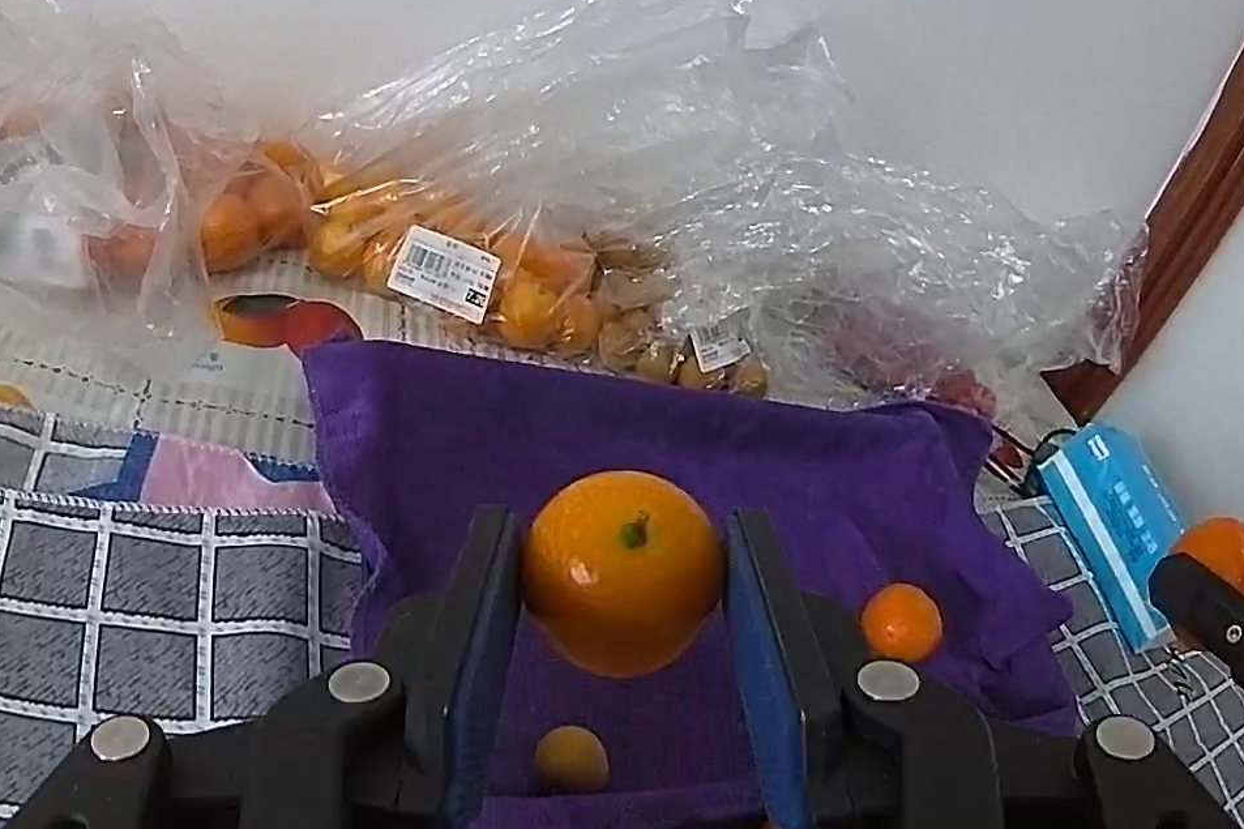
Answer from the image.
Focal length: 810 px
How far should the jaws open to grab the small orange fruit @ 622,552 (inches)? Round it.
1 in
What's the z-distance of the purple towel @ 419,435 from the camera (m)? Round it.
0.33 m
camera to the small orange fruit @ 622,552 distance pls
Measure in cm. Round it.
10 cm
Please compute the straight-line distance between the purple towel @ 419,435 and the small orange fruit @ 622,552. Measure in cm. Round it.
25 cm
